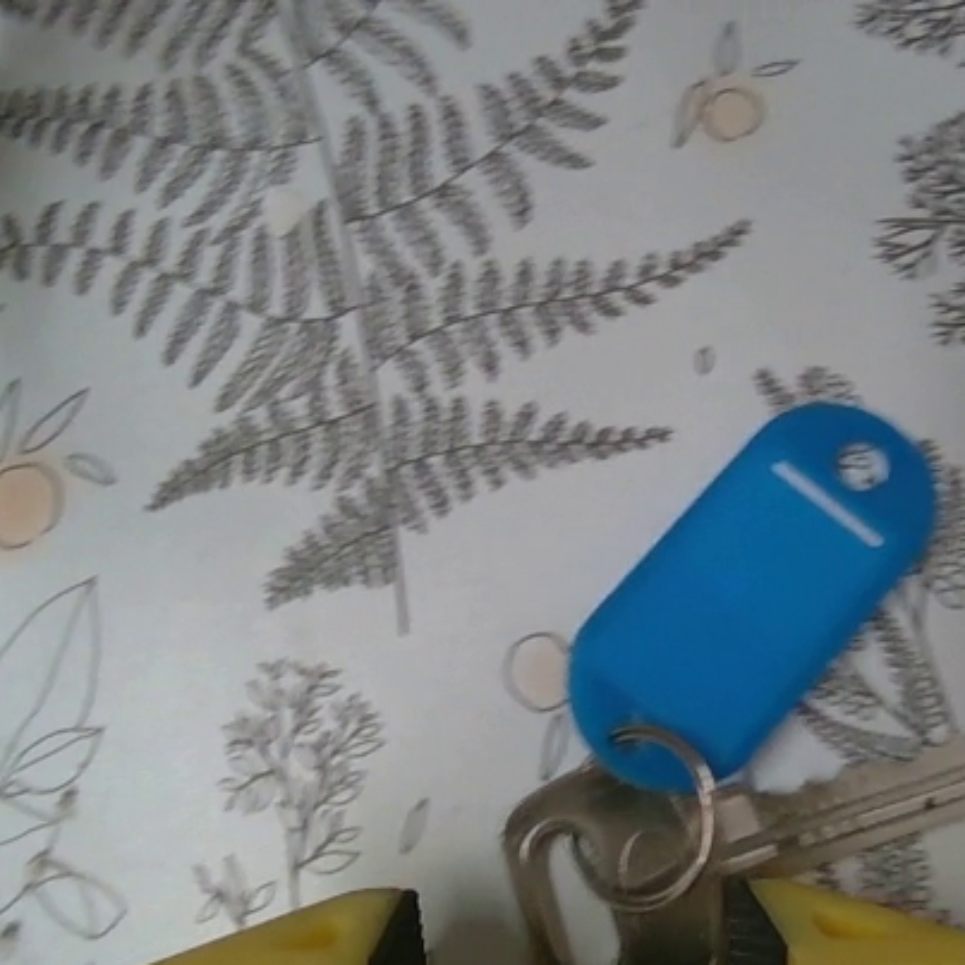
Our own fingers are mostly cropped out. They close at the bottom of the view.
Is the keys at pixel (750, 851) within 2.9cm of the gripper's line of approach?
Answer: Yes.
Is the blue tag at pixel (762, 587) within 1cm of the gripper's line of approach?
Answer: No.
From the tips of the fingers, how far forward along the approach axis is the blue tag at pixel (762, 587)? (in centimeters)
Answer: 2.0cm.
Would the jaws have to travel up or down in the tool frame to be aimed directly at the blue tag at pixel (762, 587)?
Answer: Up.
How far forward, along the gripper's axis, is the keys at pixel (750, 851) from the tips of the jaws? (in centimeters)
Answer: 0.6cm.
